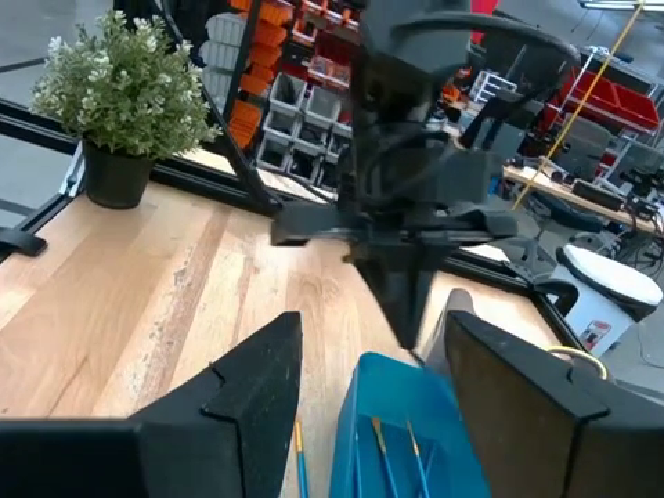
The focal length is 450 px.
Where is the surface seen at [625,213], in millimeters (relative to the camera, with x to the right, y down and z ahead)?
(1587, -190, 2404)

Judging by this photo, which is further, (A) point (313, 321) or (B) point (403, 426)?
(A) point (313, 321)

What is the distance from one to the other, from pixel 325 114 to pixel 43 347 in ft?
6.799

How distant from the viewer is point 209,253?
55.4 cm

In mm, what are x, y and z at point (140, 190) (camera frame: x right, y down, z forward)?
(-245, -75, 566)

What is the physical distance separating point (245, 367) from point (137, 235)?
1.662ft

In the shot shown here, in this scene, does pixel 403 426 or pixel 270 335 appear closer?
pixel 270 335

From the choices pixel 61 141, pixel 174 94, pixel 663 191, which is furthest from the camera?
pixel 663 191

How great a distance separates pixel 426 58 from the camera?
25.1 cm

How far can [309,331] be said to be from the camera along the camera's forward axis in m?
0.497

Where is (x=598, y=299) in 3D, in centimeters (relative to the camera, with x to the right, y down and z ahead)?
(115.9, 22.0, 193.9)

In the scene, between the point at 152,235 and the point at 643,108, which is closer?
the point at 152,235

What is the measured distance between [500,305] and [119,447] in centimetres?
75.5

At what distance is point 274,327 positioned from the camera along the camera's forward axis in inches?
3.67

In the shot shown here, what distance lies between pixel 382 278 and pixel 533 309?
0.541 m

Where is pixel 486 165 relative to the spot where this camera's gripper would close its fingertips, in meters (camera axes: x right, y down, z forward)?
(0.084, -0.070, 0.163)

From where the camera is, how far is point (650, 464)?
46 millimetres

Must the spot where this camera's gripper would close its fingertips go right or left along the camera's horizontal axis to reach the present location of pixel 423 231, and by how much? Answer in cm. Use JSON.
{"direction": "right", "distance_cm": 5.4}

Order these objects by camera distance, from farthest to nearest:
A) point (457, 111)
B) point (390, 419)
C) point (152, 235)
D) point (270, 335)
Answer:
point (457, 111) > point (152, 235) > point (390, 419) > point (270, 335)

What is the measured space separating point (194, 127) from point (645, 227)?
2580 millimetres

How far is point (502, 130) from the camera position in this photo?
2.222 meters

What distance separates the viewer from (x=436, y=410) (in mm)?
424

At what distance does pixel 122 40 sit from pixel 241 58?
220.7cm

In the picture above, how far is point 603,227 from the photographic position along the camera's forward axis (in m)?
3.189

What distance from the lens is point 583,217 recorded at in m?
3.153

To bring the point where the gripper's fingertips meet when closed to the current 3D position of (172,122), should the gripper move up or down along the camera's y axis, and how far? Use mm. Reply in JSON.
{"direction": "up", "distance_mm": 161}

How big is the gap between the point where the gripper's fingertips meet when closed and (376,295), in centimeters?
22.4
